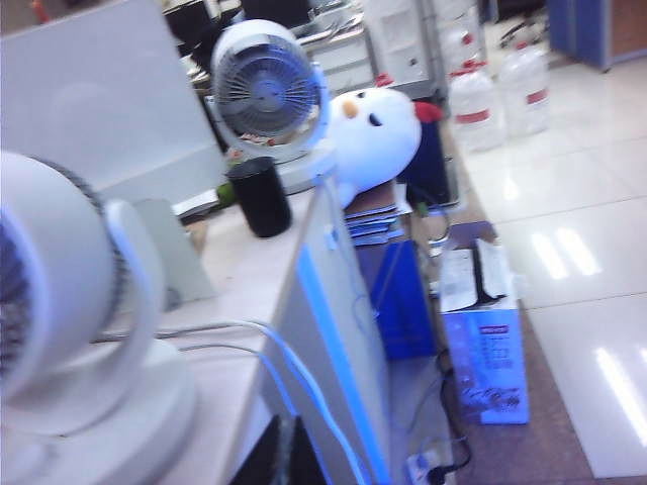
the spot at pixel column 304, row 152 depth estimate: 0.98 meters
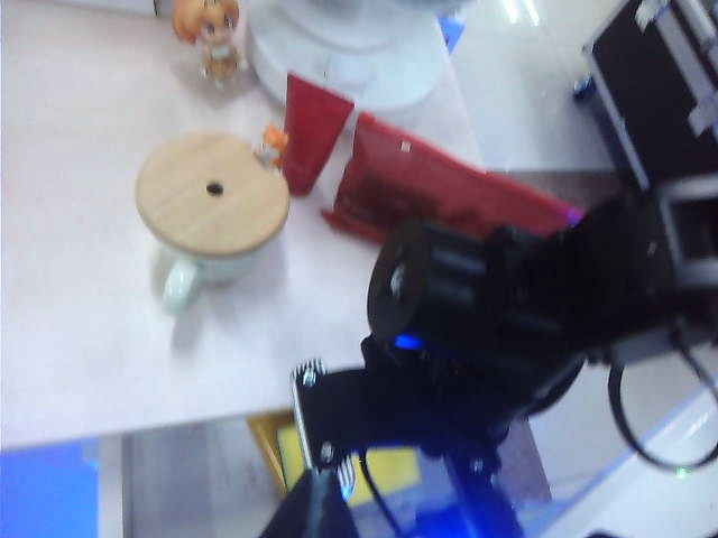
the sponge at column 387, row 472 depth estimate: 0.41 meters
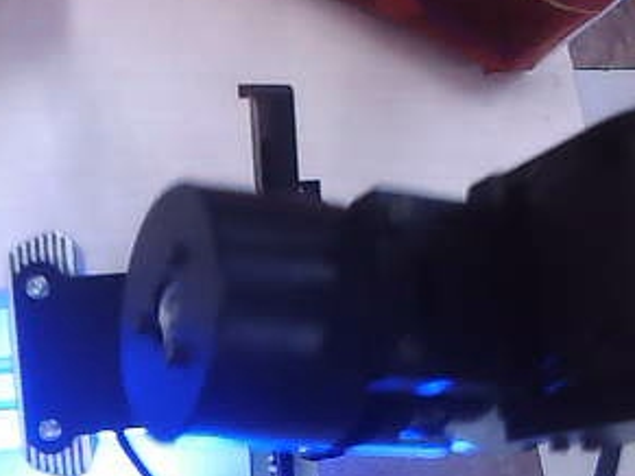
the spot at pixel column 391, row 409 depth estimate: 0.22 meters
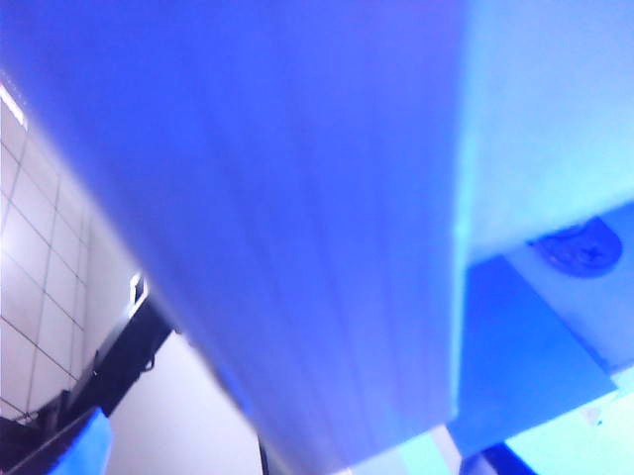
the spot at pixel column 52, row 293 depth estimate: 3.94 meters
